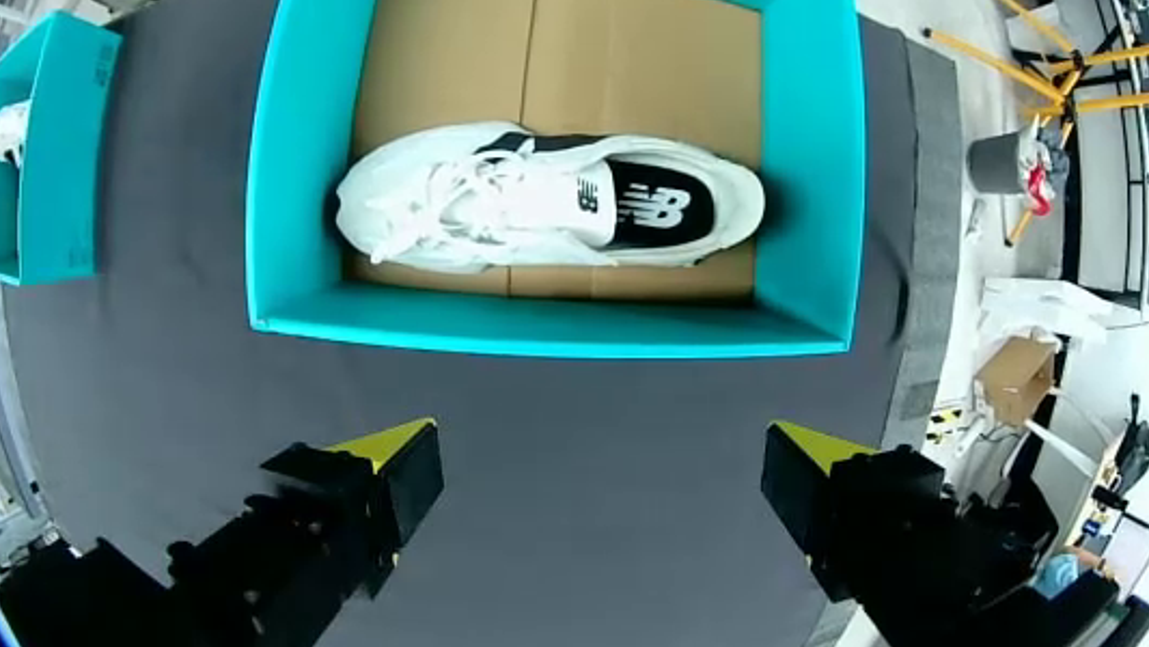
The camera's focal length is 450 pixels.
If x-coordinates increased from the right edge toward the left edge, would the black insole have a higher x-coordinate than the white sneaker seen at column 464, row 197?
No.
With the origin at the black insole and x increasing to the right in the image, is the white sneaker's x coordinate positive or negative?
Negative.
